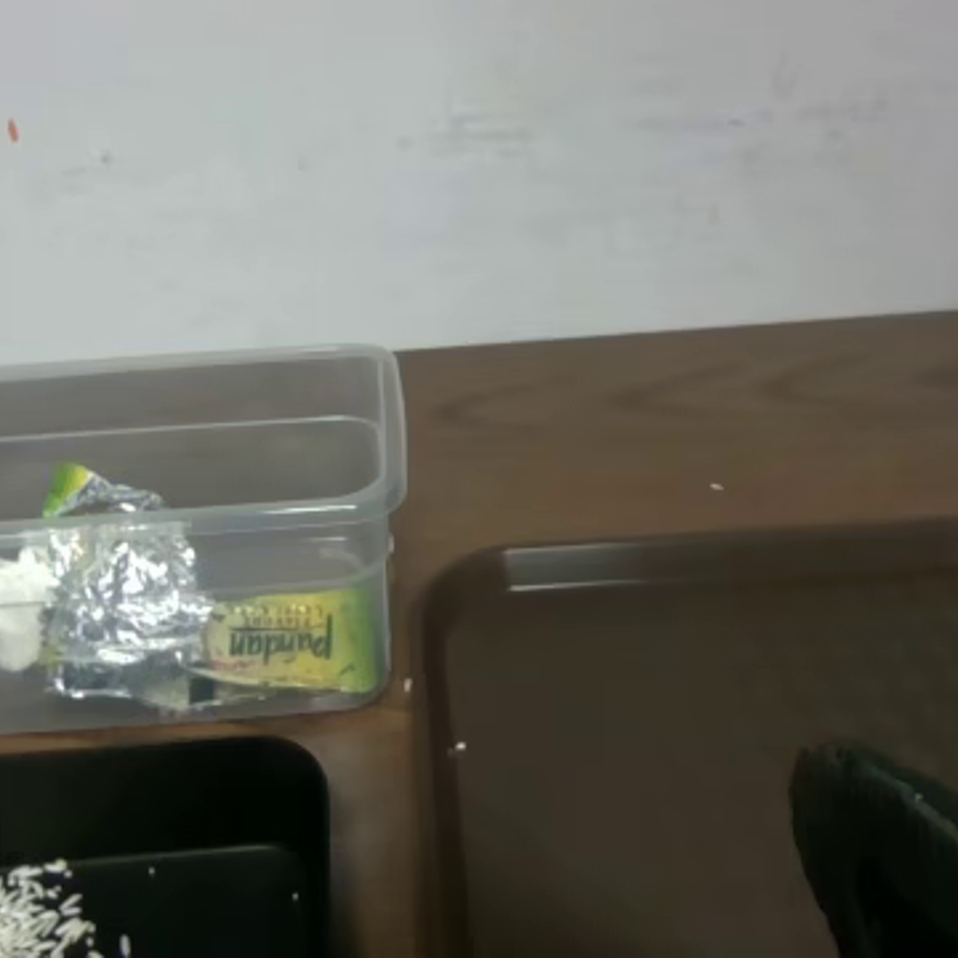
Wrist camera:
Q: Along the approach direction, how far must the gripper still advance to reach the black tray located at x=184, y=823 (m)?
A: roughly 0.128m
Q: I need to line up with the black tray located at x=184, y=823. How far sideways (m)?
A: left by 0.065m
Q: In the image seen by the wrist camera, must the arm shift upward or downward to aim at the black tray located at x=184, y=823?
A: down
